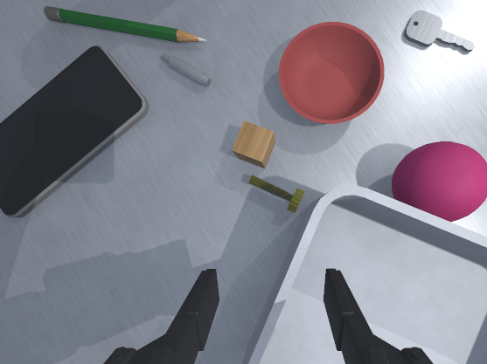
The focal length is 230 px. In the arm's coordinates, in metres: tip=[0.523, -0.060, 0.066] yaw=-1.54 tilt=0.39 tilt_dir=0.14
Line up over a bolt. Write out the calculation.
Bolt: at (278, 192)
Going straight down, the gripper lands at: (275, 265)
Gap right in the image ~ 0.004 m
Gap up in the image ~ 0.061 m
Image right, in the arm's axes = (cos(yaw), sin(yaw)) = (cos(-1.54), sin(-1.54)) = (0.031, -1.000)
Image up, in the arm's axes = (-sin(yaw), cos(yaw)) = (1.000, 0.031)
Move = gap right * image right + gap up * image up = 0.004 * (0.031, -1.000) + 0.061 * (1.000, 0.031) = (0.061, -0.002) m
New position = tip + move = (0.523, -0.060) + (0.061, -0.002) = (0.584, -0.062) m
Distance to move = sqrt(0.061**2 + (-0.002)**2) = 0.061 m
Already lined up (within 0.02 m)? 0.061 >= 0.02, so no
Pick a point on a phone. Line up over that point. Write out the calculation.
Phone: at (57, 132)
Going straight down, the gripper lands at: (275, 265)
Gap right in the image ~ -0.189 m
Gap up in the image ~ 0.117 m
Image right, in the arm's axes = (cos(yaw), sin(yaw)) = (cos(-1.54), sin(-1.54)) = (0.031, -1.000)
Image up, in the arm's axes = (-sin(yaw), cos(yaw)) = (1.000, 0.031)
Move = gap right * image right + gap up * image up = -0.189 * (0.031, -1.000) + 0.117 * (1.000, 0.031) = (0.111, 0.193) m
New position = tip + move = (0.523, -0.060) + (0.111, 0.193) = (0.634, 0.133) m
Distance to move = sqrt(0.111**2 + 0.193**2) = 0.223 m
Already lined up (within 0.02 m)? 0.223 >= 0.02, so no
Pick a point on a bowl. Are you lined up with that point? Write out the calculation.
Bowl: at (331, 72)
Going straight down, the gripper lands at: (275, 265)
Gap right in the image ~ 0.049 m
Gap up in the image ~ 0.163 m
Image right, in the arm's axes = (cos(yaw), sin(yaw)) = (cos(-1.54), sin(-1.54)) = (0.031, -1.000)
Image up, in the arm's axes = (-sin(yaw), cos(yaw)) = (1.000, 0.031)
Move = gap right * image right + gap up * image up = 0.049 * (0.031, -1.000) + 0.163 * (1.000, 0.031) = (0.165, -0.044) m
New position = tip + move = (0.523, -0.060) + (0.165, -0.044) = (0.688, -0.104) m
Distance to move = sqrt(0.165**2 + (-0.044)**2) = 0.171 m
Lined up (within 0.02 m)? 0.171 >= 0.02, so no
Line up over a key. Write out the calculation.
Key: at (433, 32)
Going straight down, the gripper lands at: (275, 265)
Gap right in the image ~ 0.133 m
Gap up in the image ~ 0.194 m
Image right, in the arm's axes = (cos(yaw), sin(yaw)) = (cos(-1.54), sin(-1.54)) = (0.031, -1.000)
Image up, in the arm's axes = (-sin(yaw), cos(yaw)) = (1.000, 0.031)
Move = gap right * image right + gap up * image up = 0.133 * (0.031, -1.000) + 0.194 * (1.000, 0.031) = (0.198, -0.127) m
New position = tip + move = (0.523, -0.060) + (0.198, -0.127) = (0.721, -0.187) m
Distance to move = sqrt(0.198**2 + (-0.127)**2) = 0.235 m
Already lined up (within 0.02 m)? 0.235 >= 0.02, so no
